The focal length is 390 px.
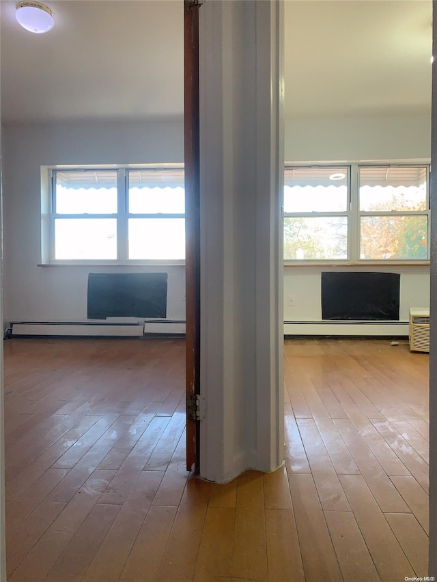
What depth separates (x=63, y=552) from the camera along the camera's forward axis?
45.7 inches

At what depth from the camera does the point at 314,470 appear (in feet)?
5.42

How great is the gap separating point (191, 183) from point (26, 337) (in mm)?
4309

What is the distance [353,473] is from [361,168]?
13.8ft

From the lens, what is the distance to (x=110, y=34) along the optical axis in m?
3.11

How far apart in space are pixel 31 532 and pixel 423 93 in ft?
16.1

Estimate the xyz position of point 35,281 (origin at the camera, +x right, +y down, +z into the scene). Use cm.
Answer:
(-242, -13, 513)

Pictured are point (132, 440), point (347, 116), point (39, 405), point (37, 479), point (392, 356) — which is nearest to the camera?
point (37, 479)

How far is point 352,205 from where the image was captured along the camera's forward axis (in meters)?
4.91

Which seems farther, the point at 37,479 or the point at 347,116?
the point at 347,116

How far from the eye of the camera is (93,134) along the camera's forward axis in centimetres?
496

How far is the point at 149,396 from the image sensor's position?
8.80 feet

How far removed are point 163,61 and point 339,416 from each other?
10.8ft

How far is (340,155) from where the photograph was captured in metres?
4.79

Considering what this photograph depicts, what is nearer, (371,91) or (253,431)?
(253,431)

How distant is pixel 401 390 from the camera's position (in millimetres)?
2781

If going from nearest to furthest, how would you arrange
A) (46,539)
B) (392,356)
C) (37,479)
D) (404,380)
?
(46,539), (37,479), (404,380), (392,356)

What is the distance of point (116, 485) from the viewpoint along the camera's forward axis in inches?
60.3

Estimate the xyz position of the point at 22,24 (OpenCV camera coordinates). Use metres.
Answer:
(-1.42, -1.93, 2.81)

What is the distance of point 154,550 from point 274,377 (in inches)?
30.4

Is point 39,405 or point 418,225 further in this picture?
point 418,225

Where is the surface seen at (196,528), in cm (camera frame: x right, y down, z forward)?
(-7, 77, 127)

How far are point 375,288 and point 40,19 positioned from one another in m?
4.25
